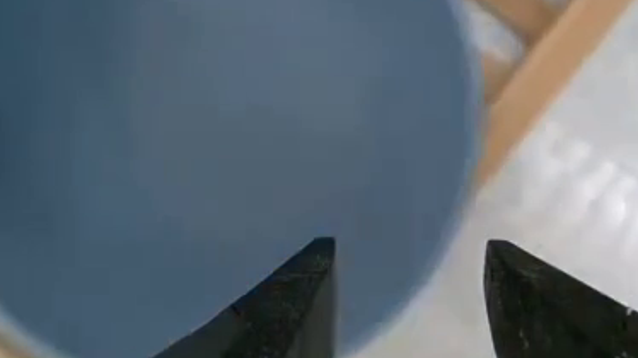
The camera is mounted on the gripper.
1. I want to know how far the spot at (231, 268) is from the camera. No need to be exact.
21 centimeters.
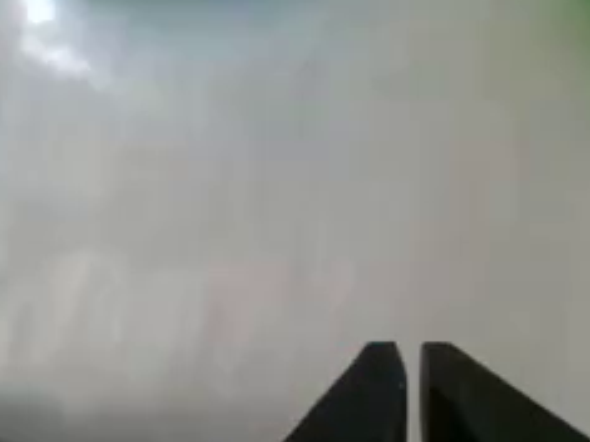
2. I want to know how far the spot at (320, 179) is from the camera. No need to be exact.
23 centimeters.
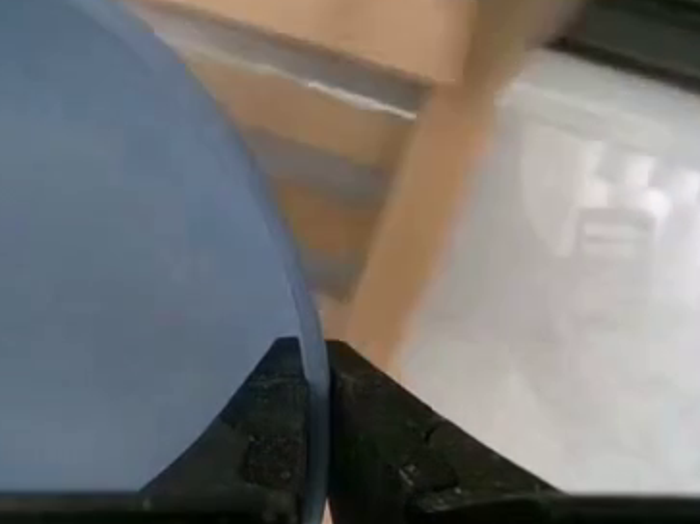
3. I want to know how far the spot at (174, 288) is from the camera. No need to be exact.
11 centimeters.
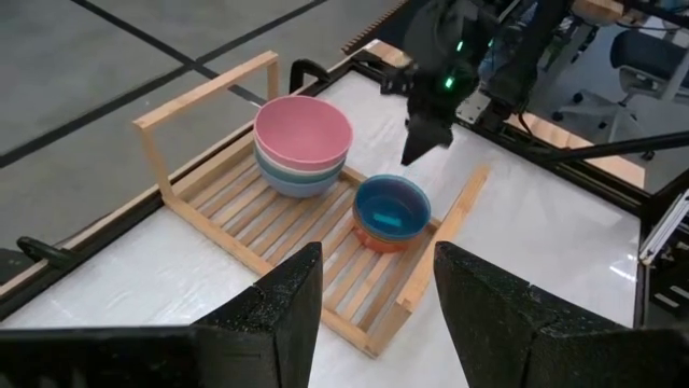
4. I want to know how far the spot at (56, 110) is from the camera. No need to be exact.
180 centimeters.
